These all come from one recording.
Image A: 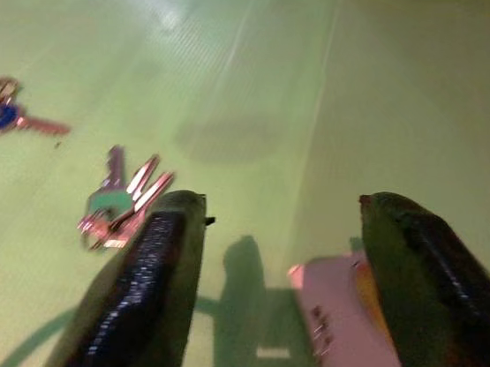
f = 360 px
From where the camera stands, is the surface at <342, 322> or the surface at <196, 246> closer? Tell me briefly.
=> Going with the surface at <196, 246>.
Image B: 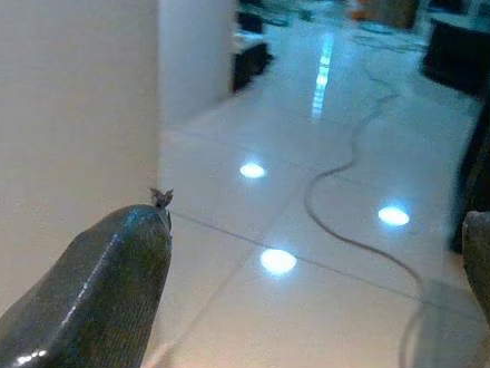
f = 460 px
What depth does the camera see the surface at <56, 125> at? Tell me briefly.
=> Around 45.7 centimetres.
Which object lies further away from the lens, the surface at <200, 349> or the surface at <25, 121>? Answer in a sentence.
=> That's the surface at <200, 349>.
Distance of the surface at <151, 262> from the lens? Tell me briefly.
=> Maybe 9.1 centimetres.
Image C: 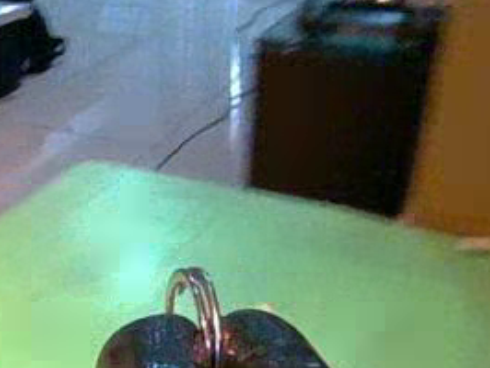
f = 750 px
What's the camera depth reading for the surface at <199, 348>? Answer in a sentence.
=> I'd say 8.3 centimetres.
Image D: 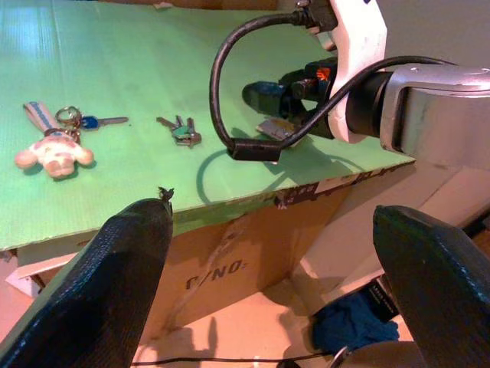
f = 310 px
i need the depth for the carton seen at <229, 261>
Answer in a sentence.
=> It's roughly 55.2 centimetres from the lens.
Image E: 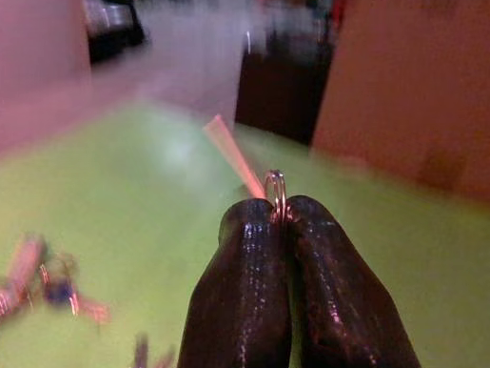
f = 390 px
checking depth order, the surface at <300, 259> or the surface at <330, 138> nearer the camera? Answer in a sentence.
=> The closer one is the surface at <300, 259>.
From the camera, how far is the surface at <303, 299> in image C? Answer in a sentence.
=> Its depth is about 47.5 centimetres.
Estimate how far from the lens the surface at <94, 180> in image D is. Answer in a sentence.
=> I'd estimate 25.9 centimetres.
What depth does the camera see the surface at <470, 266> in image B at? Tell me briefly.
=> Close to 9.5 centimetres.
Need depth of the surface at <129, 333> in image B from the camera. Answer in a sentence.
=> That's 7.9 centimetres.
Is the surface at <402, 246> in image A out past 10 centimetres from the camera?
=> No
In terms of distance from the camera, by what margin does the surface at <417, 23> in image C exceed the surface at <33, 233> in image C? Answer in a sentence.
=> It's 43.0 centimetres deeper.
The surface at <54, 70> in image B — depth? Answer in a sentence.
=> Its depth is about 43.1 centimetres.
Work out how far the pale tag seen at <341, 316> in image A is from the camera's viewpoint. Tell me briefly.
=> About 13.8 centimetres.
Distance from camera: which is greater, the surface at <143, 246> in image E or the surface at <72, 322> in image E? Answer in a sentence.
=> That would be the surface at <143, 246> in image E.
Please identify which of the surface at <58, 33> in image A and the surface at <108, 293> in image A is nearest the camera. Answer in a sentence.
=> The surface at <108, 293> in image A sits closer.
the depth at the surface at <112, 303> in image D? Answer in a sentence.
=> The surface at <112, 303> in image D sits about 6.1 centimetres away.
